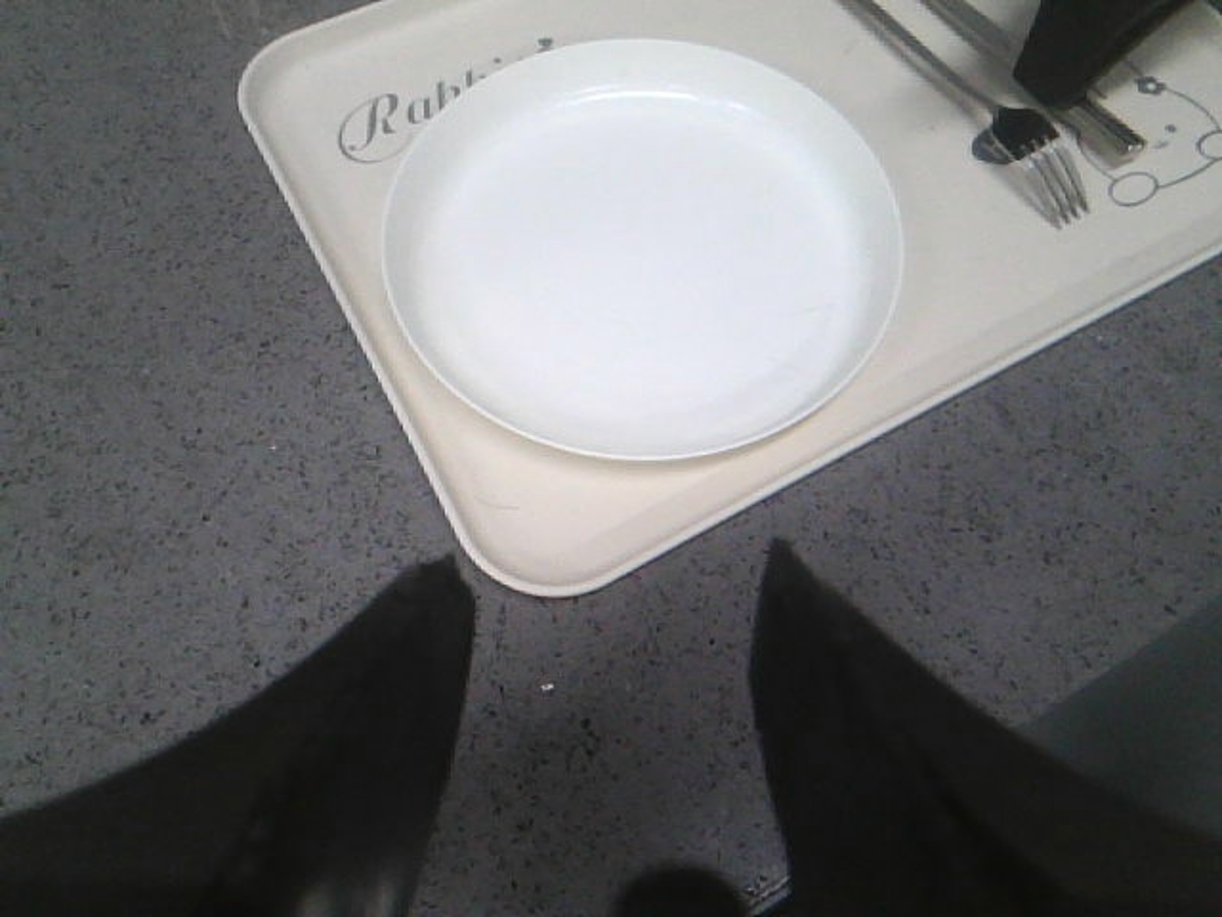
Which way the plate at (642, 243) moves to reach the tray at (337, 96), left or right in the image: left.
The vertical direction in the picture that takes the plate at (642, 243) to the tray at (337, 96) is up.
